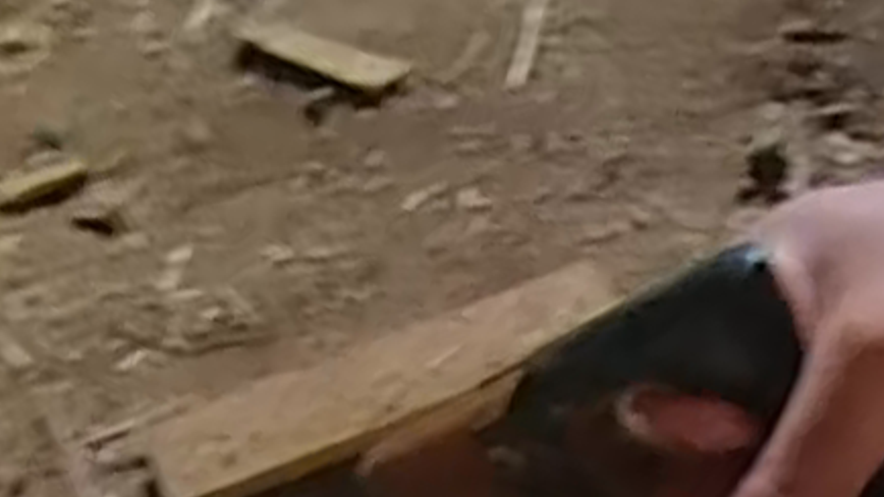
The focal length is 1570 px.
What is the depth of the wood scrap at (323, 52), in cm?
93.8
